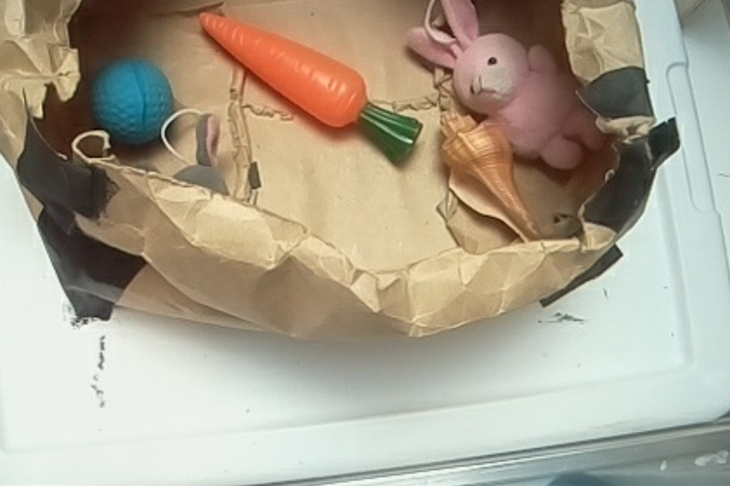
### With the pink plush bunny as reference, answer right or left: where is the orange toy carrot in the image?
Left.

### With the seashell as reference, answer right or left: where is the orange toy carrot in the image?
Left.

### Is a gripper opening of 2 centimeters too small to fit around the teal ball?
Yes.

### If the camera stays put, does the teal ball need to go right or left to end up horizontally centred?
Right.

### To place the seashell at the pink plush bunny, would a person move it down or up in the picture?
Up.

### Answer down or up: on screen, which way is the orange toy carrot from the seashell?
Up.

